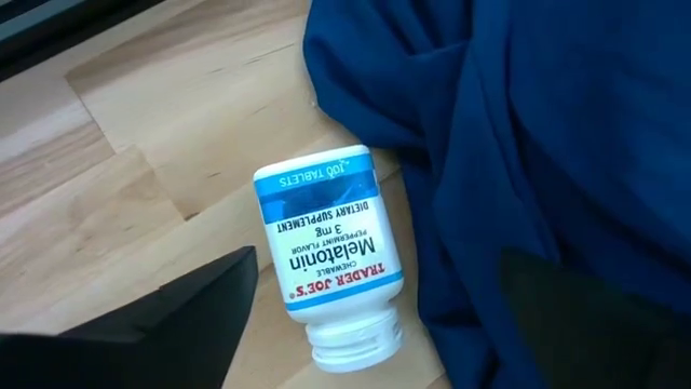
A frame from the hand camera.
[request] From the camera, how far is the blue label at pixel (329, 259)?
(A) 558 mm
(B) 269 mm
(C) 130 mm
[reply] C
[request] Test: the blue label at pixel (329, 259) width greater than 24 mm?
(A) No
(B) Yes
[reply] B
